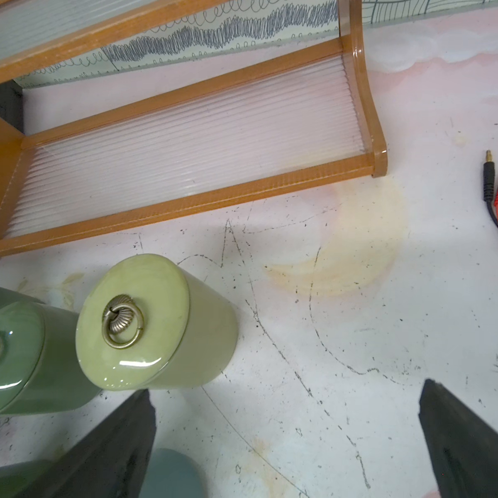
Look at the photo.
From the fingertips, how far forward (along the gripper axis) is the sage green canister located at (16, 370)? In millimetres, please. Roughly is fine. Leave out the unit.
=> 68
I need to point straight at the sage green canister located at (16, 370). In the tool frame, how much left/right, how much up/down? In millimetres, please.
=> left: 182 / down: 68
